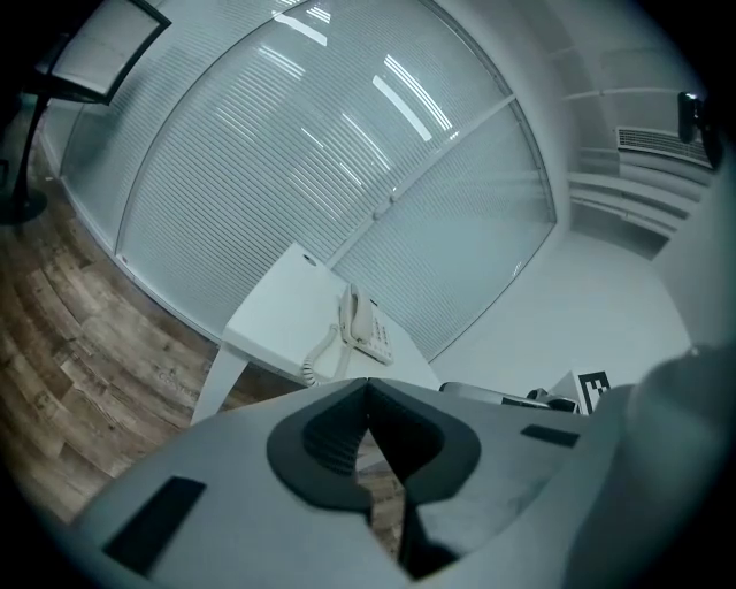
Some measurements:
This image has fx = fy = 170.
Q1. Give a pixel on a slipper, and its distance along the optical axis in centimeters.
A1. not found

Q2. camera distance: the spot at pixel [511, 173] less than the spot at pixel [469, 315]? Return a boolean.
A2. true

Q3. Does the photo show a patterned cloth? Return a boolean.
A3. false

